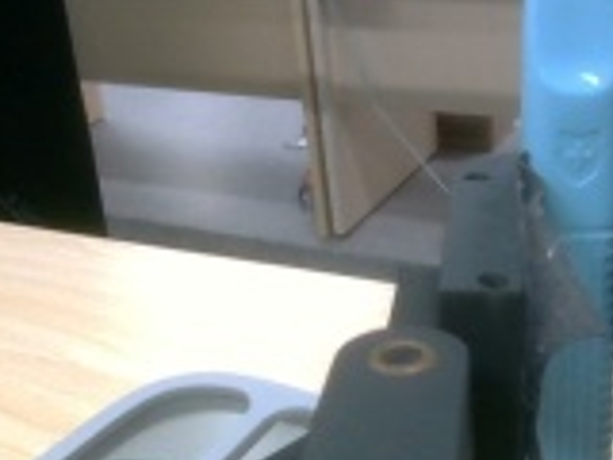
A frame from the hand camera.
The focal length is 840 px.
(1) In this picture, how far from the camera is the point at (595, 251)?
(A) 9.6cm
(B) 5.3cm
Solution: A
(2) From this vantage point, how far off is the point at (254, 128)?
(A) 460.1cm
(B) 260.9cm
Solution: B
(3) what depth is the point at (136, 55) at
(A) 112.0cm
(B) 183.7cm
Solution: B
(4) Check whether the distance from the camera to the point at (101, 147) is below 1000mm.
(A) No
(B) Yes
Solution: A
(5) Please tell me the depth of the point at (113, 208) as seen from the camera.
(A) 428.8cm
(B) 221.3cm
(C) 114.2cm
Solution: B
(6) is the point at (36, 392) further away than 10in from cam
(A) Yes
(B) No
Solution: A
